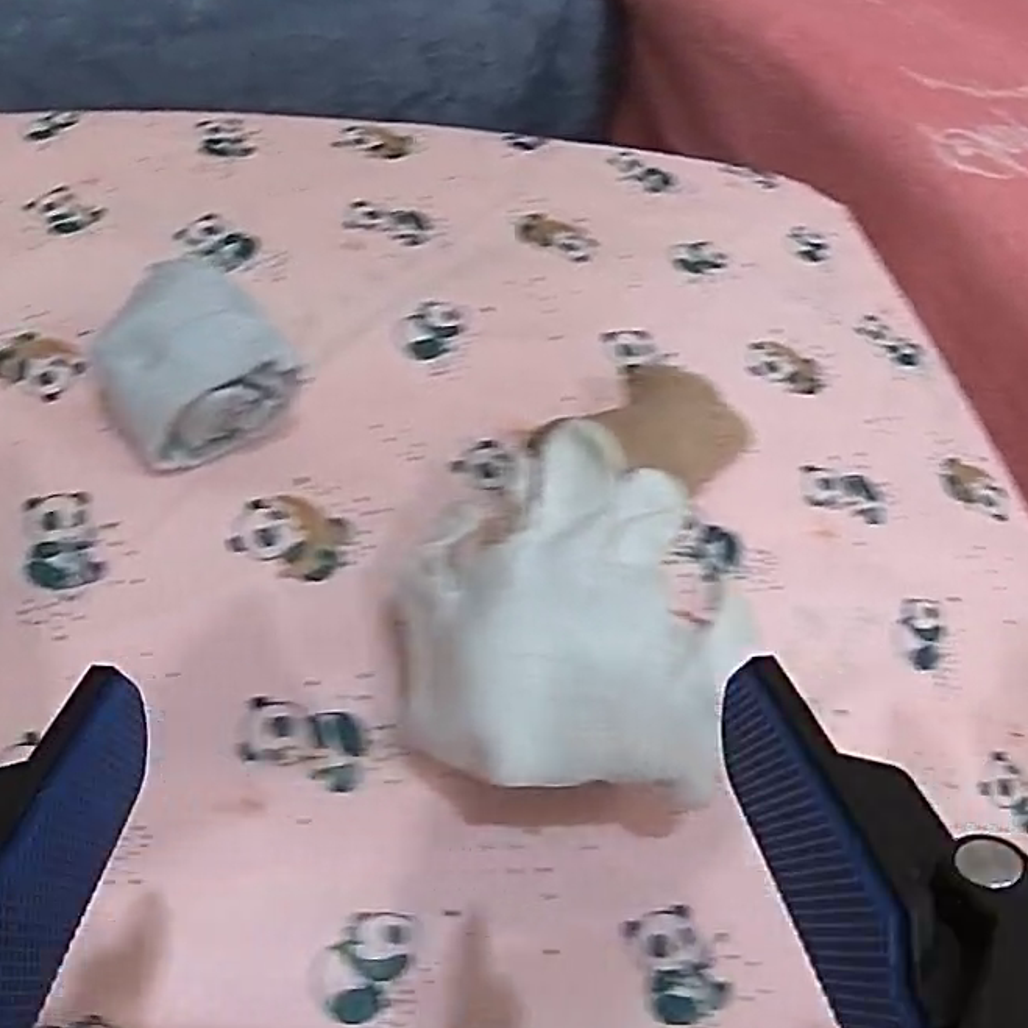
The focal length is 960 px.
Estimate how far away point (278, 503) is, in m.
0.303
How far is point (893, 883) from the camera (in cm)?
7.4
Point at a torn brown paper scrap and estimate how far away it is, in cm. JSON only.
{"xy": [688, 423], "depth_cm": 31.4}
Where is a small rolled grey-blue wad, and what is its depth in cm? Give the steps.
Location: (195, 368)
Edge pixels: (114, 426), (263, 307)
Apparent size = √((263 - 114)² + (426 - 307)²) = 191 px
Real size ≈ 6.1 cm
Depth = focal length · real size / apparent size = 960 · 6.1 / 191 = 30.7 cm
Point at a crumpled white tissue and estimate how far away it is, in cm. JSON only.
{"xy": [571, 630], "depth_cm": 23.3}
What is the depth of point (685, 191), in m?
0.474
